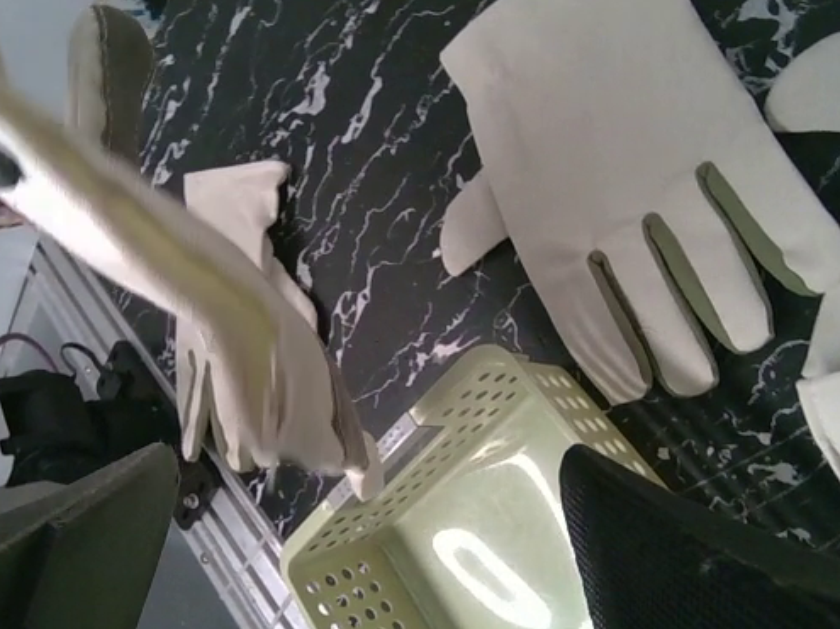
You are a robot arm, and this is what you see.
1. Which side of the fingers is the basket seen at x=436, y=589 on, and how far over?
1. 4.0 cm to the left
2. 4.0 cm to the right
2. 4.0 cm to the right
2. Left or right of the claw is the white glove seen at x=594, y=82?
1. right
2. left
1. right
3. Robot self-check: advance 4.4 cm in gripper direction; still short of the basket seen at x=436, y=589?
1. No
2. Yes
2. Yes
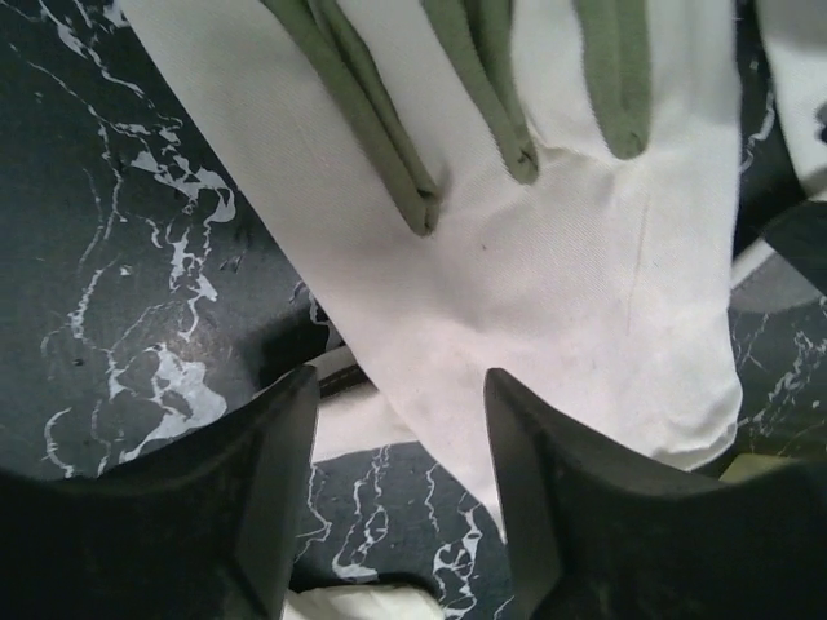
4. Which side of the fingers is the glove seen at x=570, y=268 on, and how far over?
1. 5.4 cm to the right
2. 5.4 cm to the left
1. 5.4 cm to the right
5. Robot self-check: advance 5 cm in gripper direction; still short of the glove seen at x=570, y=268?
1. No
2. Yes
1. No
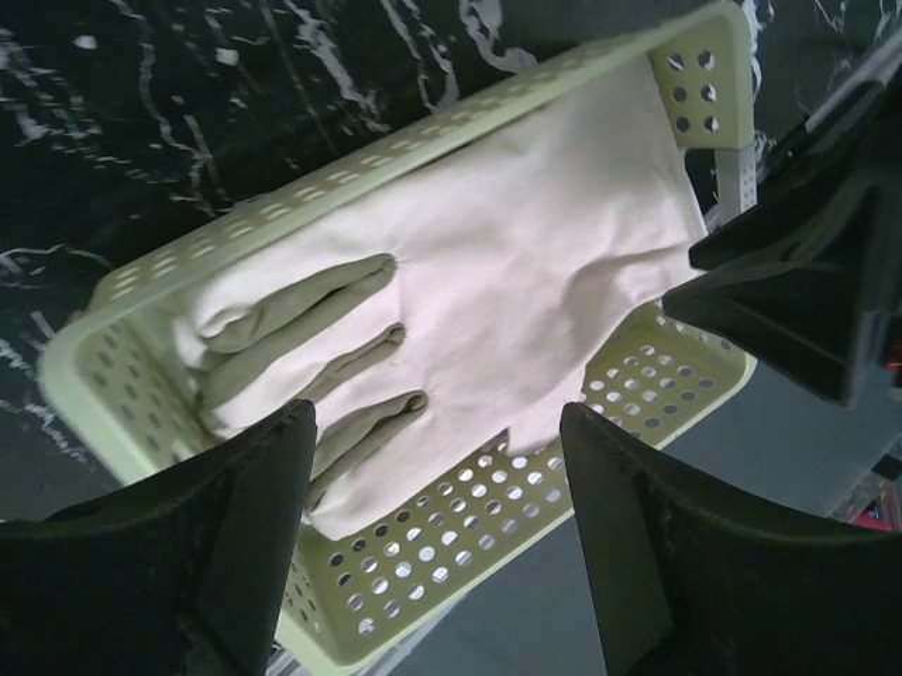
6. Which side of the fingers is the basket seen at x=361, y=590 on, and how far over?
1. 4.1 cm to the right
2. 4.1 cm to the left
2. 4.1 cm to the left
